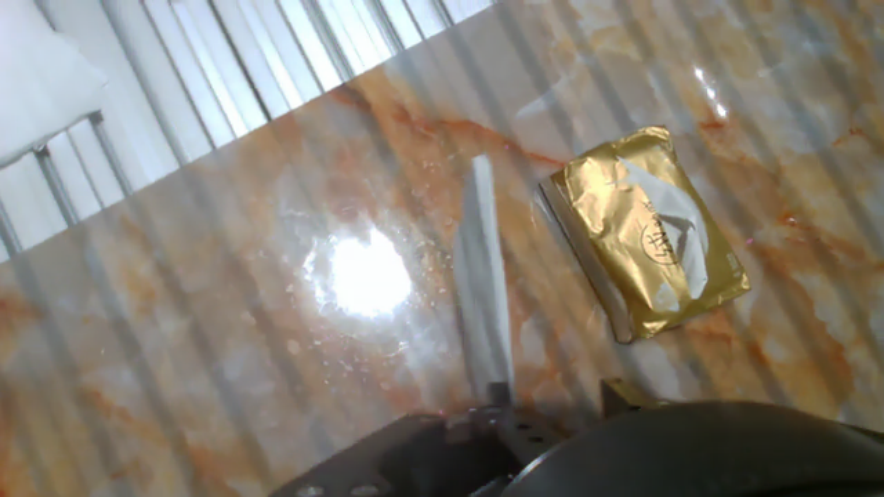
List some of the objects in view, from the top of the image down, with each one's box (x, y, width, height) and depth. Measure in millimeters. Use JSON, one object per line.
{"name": "white paper", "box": [0, 0, 105, 167], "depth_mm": 465}
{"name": "gold tissue pack", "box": [540, 127, 210, 215], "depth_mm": 424}
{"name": "white paper", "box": [619, 157, 90, 141], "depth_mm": 422}

